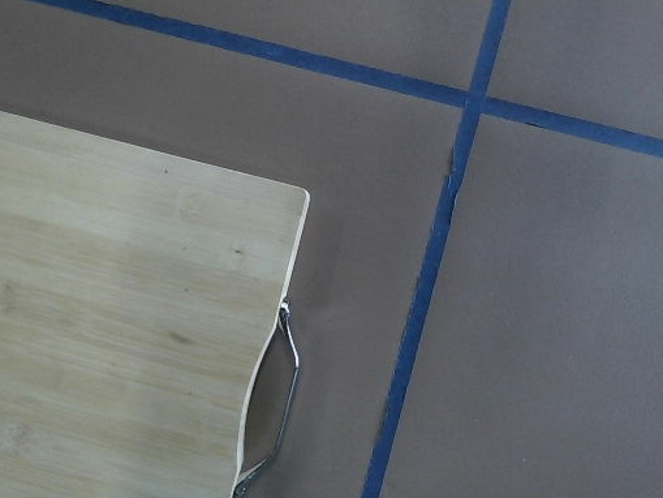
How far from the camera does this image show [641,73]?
0.346 metres

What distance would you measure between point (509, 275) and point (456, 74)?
4.81 inches

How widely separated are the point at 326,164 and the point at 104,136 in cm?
13.4

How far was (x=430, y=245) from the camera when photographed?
35.2cm

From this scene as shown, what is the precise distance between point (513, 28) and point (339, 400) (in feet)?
0.795

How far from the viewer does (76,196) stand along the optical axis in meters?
0.354

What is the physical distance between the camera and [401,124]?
1.165 feet

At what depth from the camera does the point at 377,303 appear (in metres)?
0.353

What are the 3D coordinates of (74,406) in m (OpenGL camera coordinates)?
(-0.148, -0.091, -0.354)

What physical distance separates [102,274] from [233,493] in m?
0.147

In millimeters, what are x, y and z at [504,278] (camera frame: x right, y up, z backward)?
(102, -17, -349)

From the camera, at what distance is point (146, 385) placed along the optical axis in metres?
0.350

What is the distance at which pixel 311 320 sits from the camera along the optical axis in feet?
1.167

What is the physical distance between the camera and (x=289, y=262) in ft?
1.137

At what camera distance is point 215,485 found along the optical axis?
1.142 feet

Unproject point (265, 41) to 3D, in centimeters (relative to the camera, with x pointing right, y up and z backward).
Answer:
(-3.9, 12.4, -36.2)

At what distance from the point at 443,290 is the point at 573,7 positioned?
0.183 meters

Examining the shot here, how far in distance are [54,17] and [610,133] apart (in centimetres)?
33.9
